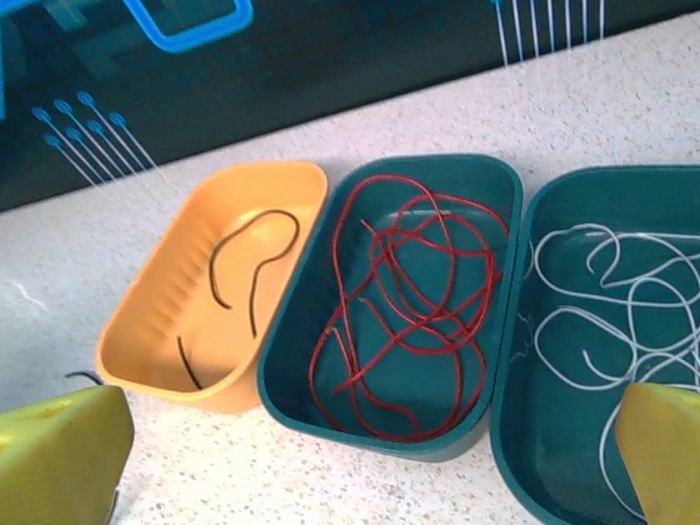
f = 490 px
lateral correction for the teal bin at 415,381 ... right
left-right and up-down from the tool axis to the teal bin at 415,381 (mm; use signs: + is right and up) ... (35, -191)
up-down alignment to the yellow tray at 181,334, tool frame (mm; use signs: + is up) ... -226
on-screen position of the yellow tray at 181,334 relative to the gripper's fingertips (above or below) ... above
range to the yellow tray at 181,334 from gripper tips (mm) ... 422
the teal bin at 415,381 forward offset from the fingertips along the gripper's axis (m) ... 0.21
